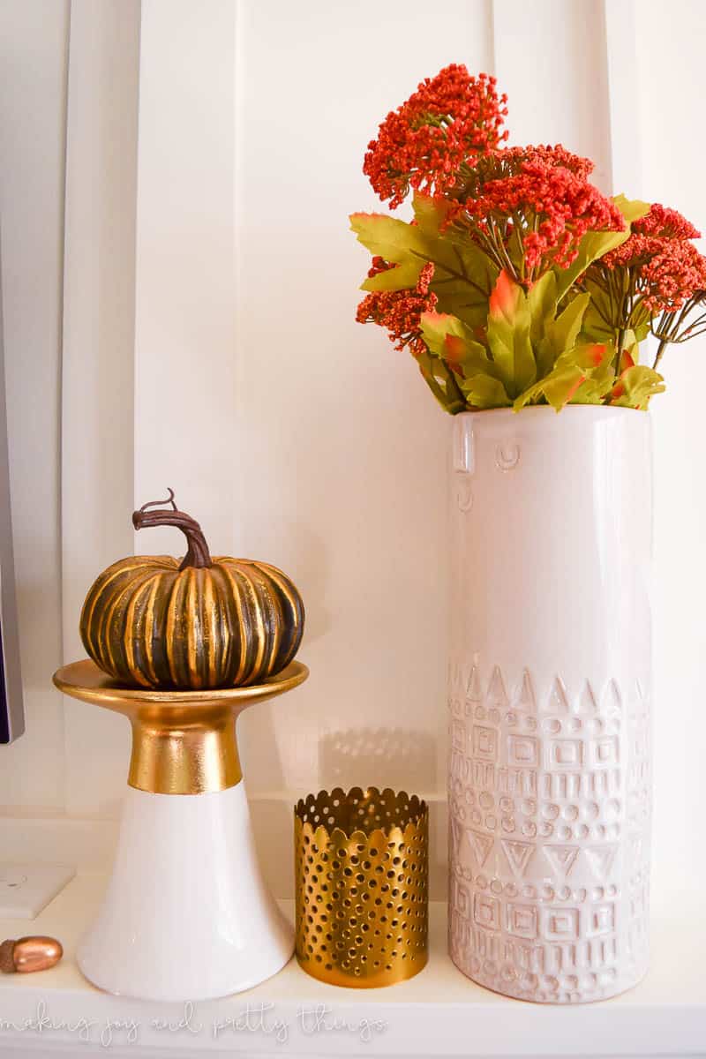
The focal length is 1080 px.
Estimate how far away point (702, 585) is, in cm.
65.2
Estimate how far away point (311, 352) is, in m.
0.668
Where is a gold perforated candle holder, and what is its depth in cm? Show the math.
Location: (362, 886)
Edge pixels: (357, 787), (362, 988)
Span in the image = sqrt((362 - 357)^2 + (988 - 787)^2) = 201 px
Actual span: about 10.3 cm
Distance = focal length * actual span / span in the image = 1080 * 10.3 / 201 = 55.3 cm
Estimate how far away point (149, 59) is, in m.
0.664
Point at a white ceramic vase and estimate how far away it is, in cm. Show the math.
Location: (551, 702)
Edge pixels: (551, 409), (551, 999)
Span in the image = 999 - 409 = 590 px
Actual span: about 28.6 cm
Distance = focal length * actual span / span in the image = 1080 * 28.6 / 590 = 52.4 cm
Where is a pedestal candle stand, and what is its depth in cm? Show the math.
Location: (184, 847)
Edge pixels: (175, 692), (191, 996)
Span in the image = sqrt((191 - 175)^2 + (996 - 692)^2) = 304 px
Actual span: about 15.4 cm
Distance = focal length * actual span / span in the image = 1080 * 15.4 / 304 = 54.7 cm
